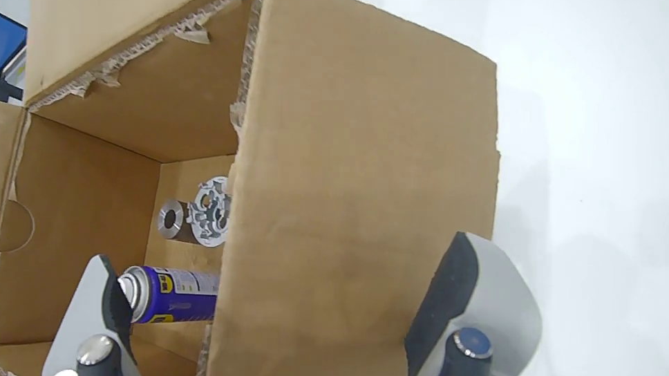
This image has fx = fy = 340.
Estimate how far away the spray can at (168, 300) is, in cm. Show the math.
True size: about 4.1 cm
Edge pixels: (168, 269), (168, 323)
Apparent size = 323 - 269 = 54 px
Depth = focal length * true size / apparent size = 340 * 4.1 / 54 = 25.8 cm
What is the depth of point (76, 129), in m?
0.343
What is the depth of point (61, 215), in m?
0.338
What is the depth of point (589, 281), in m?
0.177
